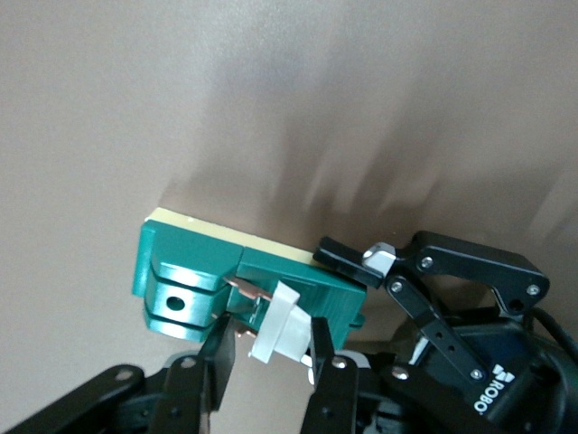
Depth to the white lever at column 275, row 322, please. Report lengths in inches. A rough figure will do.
About 6 inches from the camera.
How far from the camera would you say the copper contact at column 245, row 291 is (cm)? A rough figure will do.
17 centimetres or so.
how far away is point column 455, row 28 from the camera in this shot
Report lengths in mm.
Roughly 157 millimetres from the viewpoint.
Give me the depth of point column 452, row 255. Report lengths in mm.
The depth is 156 millimetres.
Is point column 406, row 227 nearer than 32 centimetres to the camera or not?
yes
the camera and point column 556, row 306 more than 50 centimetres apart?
no
